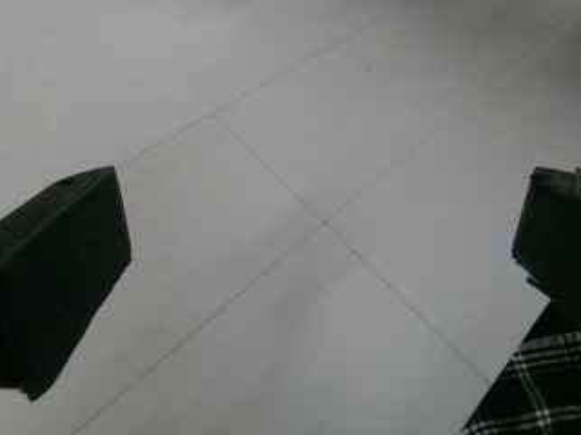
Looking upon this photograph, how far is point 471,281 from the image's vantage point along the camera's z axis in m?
0.202

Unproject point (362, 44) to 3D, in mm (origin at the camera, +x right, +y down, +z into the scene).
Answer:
(50, -122, 276)

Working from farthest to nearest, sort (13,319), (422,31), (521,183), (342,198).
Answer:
(422,31) → (521,183) → (342,198) → (13,319)

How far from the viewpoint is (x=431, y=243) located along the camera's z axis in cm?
20.9

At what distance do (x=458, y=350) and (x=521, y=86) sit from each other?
201 mm

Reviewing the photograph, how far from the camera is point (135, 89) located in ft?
0.762

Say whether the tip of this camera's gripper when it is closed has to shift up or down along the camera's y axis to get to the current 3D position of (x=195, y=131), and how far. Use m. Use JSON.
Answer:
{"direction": "up", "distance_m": 0.044}

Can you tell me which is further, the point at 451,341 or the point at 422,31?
the point at 422,31

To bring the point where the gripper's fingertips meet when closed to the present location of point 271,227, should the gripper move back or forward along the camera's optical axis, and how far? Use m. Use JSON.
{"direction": "forward", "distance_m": 0.095}

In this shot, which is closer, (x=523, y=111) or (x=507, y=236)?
(x=507, y=236)

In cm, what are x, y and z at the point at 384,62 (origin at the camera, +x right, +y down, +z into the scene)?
(6.4, -10.7, 27.0)

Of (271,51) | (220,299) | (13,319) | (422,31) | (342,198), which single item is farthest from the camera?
(422,31)

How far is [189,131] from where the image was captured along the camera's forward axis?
0.223 metres

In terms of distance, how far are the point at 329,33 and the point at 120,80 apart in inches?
5.65

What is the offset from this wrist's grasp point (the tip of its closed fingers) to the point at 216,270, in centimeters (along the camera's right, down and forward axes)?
(-4.1, 3.0, 8.0)

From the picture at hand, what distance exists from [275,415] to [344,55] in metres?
0.225

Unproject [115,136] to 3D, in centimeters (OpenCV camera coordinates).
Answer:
(-9.6, -4.4, 21.6)

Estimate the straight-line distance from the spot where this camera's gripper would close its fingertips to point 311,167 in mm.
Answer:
117

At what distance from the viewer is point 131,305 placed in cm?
17.6

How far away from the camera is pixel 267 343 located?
0.574ft

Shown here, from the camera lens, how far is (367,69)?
26.4cm

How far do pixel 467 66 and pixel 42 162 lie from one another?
0.277 meters

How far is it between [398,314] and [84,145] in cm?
18.4

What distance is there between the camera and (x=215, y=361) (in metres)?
0.169

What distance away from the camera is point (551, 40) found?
306 mm

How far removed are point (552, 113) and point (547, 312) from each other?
0.479 ft

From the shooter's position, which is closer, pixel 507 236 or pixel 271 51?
pixel 507 236
